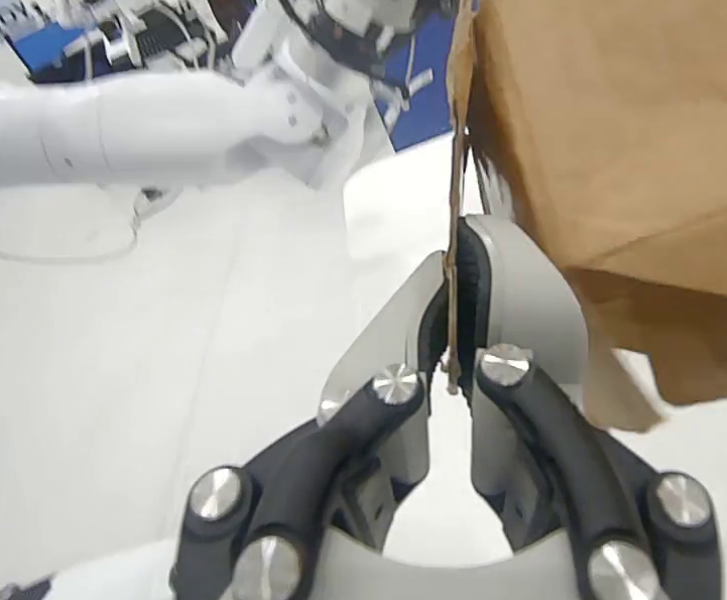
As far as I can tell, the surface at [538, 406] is 8 cm from the camera.
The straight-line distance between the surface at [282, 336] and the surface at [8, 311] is 168 cm.
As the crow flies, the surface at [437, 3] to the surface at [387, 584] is 35 cm.
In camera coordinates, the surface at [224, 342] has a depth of 175 cm.
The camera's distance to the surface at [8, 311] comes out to 251 cm.
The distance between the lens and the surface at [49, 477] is 159 cm.
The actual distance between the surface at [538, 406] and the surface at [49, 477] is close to 186 cm.
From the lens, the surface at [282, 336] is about 166 cm away.
